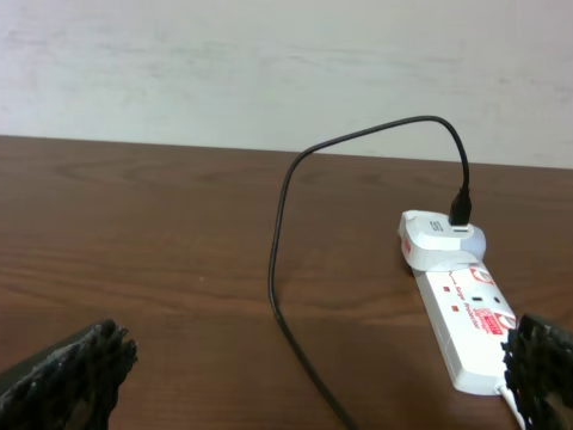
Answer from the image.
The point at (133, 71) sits 562 mm from the camera.
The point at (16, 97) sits 596 mm from the camera.
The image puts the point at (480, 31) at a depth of 495 mm.
